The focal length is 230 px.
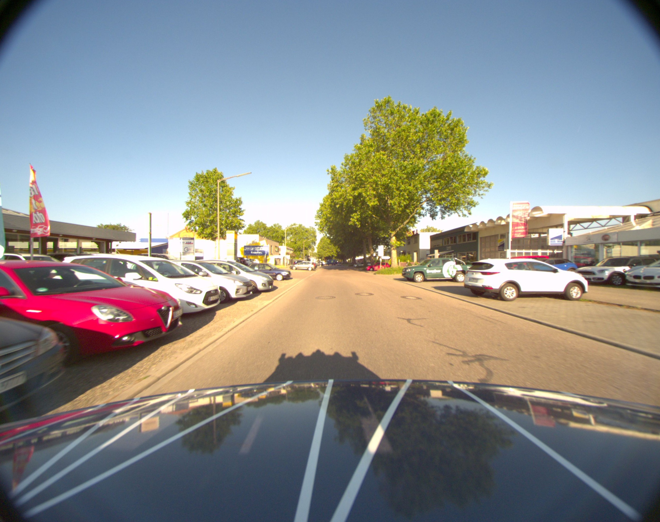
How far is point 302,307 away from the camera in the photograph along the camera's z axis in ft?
28.0

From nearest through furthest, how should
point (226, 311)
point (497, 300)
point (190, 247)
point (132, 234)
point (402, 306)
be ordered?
1. point (226, 311)
2. point (402, 306)
3. point (497, 300)
4. point (132, 234)
5. point (190, 247)

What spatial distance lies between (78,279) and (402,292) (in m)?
12.4

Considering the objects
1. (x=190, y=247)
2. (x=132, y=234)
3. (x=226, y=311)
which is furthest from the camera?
(x=190, y=247)

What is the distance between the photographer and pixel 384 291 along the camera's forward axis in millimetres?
12864

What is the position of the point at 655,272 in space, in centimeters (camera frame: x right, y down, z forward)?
(1548, 41, 1106)

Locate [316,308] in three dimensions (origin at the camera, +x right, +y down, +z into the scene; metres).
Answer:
(-0.53, 1.60, 8.26)

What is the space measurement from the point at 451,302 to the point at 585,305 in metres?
4.68

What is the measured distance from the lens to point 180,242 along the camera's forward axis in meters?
22.8

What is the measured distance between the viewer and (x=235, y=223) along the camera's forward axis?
3480 cm

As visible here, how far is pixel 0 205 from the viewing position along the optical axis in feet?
28.7

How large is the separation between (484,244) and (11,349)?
37509 millimetres

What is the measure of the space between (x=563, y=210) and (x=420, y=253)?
1315 inches

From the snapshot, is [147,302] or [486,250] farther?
[486,250]

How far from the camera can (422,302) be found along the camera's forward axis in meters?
9.94

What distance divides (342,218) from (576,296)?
29.2m

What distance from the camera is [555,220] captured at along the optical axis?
803 inches

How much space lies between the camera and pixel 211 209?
33.1 m

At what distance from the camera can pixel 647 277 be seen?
1090cm

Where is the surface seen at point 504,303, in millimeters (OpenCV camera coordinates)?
(6658, 1536, 8897)

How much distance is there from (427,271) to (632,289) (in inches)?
384

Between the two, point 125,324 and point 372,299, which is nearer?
point 125,324

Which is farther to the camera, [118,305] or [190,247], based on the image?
[190,247]
